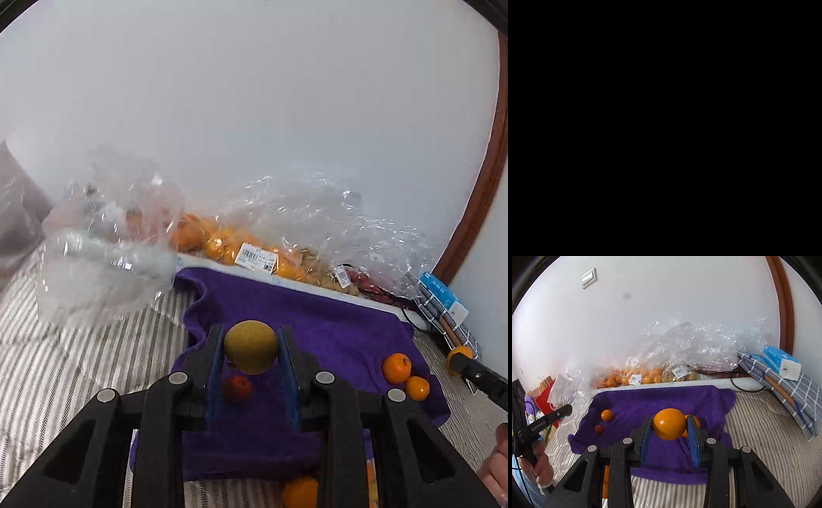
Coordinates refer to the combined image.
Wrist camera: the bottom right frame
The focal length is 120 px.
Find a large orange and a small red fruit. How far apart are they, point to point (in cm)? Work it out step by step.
Large orange: at (669, 423), depth ~ 10.3 cm
Small red fruit: at (599, 429), depth ~ 24.8 cm
Difference in the image plane ~ 18.9 cm
Depth difference = 24.8 - 10.3 = 14.5 cm
Total distance = sqrt(difference in the image plane**2 + depth difference**2) = sqrt(18.9**2 + 14.5**2) = 23.8 cm
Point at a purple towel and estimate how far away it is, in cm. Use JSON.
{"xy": [632, 405], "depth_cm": 32.1}
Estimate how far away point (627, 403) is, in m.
0.330
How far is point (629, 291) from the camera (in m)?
0.318
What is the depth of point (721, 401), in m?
0.233
